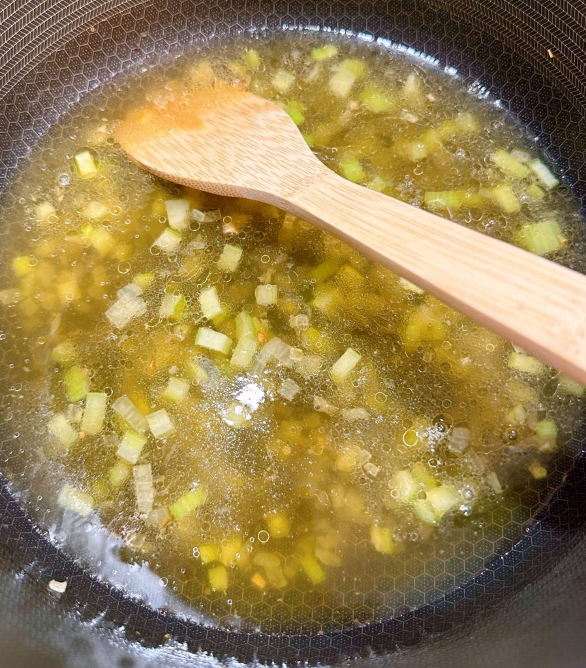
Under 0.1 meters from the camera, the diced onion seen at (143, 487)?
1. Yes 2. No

2. No

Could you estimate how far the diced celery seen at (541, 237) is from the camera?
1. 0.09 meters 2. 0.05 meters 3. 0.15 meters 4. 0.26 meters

4. 0.26 meters

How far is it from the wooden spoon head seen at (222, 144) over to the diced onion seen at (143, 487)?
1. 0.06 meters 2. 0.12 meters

2. 0.12 meters

